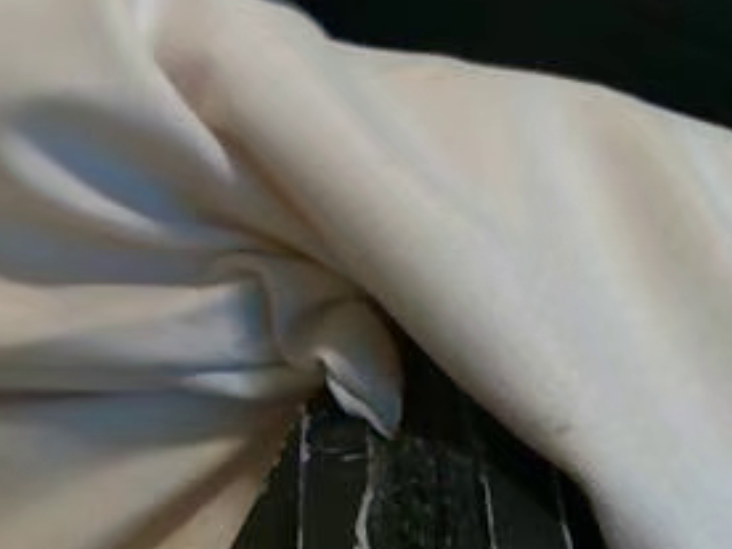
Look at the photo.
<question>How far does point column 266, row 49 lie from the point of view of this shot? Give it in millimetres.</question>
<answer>approximately 97 mm</answer>
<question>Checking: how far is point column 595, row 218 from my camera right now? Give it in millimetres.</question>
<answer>approximately 95 mm</answer>
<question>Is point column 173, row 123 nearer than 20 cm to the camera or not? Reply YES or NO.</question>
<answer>YES</answer>
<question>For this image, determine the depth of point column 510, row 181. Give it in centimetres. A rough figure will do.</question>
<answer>approximately 9 cm</answer>
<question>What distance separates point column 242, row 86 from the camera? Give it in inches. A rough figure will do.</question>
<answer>approximately 4 in</answer>
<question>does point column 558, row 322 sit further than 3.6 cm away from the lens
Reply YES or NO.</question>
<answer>YES</answer>
